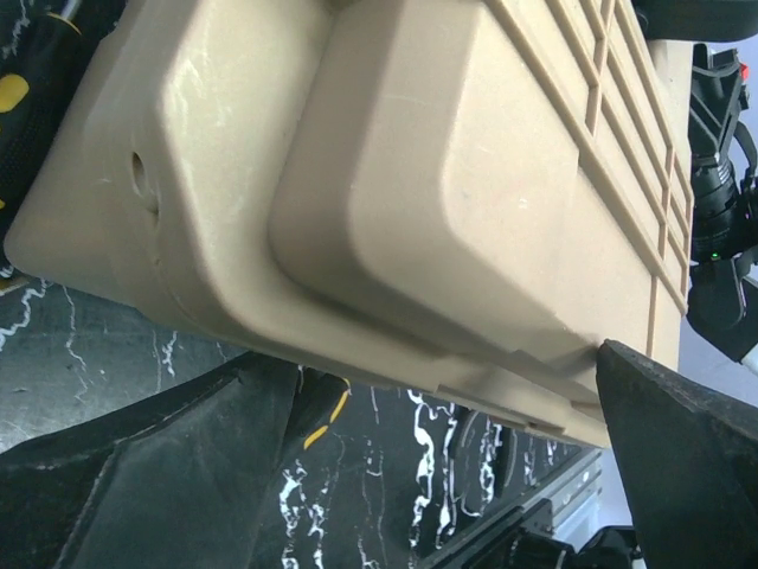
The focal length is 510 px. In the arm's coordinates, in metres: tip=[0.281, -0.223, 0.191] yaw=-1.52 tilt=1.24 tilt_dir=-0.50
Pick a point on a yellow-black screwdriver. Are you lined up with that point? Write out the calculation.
Yellow-black screwdriver: at (10, 119)
Where the gripper would land if it went straight down: (444, 350)
Offset right in the image ≈ -0.062 m
Offset up in the image ≈ 0.081 m
Image right, in the arm's axes = (cos(yaw), sin(yaw)) = (cos(-1.52), sin(-1.52)) = (0.051, -0.999)
Image up, in the arm's axes = (-sin(yaw), cos(yaw)) = (0.999, 0.051)
Move = offset right · image right + offset up · image up = -0.062 · (0.051, -0.999) + 0.081 · (0.999, 0.051) = (0.078, 0.066) m
Goal = tip + move = (0.281, -0.223) + (0.078, 0.066) = (0.359, -0.157) m
Distance to move = √(0.078² + 0.066²) = 0.102 m
Lined up (within 0.02 m)? 0.102 ≥ 0.02, so no
